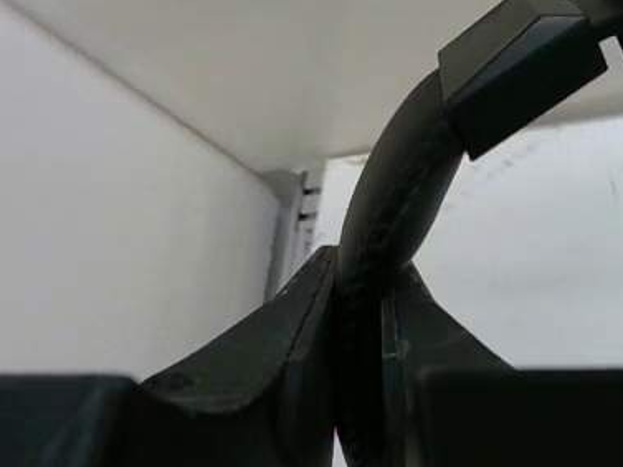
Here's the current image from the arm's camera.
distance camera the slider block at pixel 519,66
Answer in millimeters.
That's 99 millimeters.
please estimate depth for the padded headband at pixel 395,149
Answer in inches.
It's roughly 4.3 inches from the lens.
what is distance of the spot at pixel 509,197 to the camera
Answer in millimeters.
That's 530 millimeters.
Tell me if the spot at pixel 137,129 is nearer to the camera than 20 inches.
No.
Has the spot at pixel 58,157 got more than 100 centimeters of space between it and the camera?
No.
